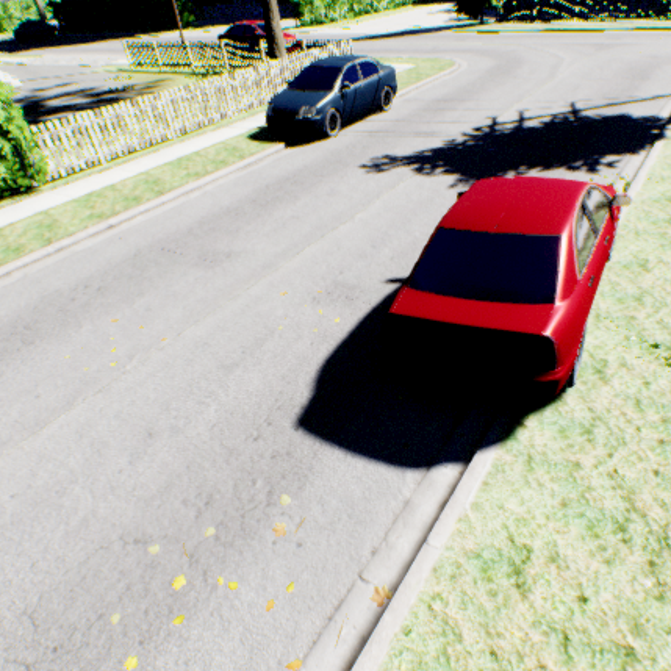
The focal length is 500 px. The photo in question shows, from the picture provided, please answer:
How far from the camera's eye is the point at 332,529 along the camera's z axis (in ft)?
14.1

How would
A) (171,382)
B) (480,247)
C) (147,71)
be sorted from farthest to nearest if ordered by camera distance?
(147,71) > (171,382) > (480,247)

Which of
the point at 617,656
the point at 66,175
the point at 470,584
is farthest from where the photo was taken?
the point at 66,175

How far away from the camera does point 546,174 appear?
10.6m

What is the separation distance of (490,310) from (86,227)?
8.92 m

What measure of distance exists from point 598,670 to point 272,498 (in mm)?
2882

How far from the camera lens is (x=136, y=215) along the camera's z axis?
11.1 m

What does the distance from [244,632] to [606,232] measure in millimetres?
5637

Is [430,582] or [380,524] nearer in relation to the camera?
[430,582]

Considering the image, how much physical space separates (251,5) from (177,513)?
6384 cm

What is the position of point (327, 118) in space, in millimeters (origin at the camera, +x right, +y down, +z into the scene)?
(-147, -5919, 14203)

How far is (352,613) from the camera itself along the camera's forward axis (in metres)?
3.67

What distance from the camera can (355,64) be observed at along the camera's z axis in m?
15.1

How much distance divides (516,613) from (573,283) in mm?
2957

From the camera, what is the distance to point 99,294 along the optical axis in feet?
27.4

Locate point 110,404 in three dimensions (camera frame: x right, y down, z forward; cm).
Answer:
(-261, 83, 605)

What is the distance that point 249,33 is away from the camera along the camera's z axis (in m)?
28.6

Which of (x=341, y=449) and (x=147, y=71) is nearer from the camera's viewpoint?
(x=341, y=449)

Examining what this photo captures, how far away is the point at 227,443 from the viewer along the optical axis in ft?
17.3

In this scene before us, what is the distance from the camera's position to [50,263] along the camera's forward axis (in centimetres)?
958

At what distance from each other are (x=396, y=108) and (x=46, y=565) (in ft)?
53.2

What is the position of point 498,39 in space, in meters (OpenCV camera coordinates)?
(8.91, -15.90, 27.50)

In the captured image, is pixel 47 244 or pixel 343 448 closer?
pixel 343 448
